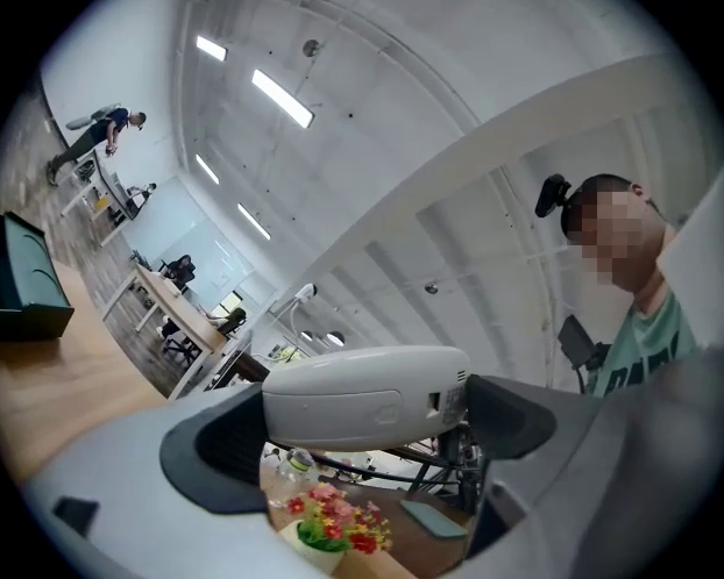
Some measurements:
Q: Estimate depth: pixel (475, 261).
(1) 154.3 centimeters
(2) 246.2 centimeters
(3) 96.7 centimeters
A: 2
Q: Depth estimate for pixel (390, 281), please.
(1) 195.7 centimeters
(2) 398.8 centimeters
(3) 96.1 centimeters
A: 2
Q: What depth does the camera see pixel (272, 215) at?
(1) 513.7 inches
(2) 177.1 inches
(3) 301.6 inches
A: 2
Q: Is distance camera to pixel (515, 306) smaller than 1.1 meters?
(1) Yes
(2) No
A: 2
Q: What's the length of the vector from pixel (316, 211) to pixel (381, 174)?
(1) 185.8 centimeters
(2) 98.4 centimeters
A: 1
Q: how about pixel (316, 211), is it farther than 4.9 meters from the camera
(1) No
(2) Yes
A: 1
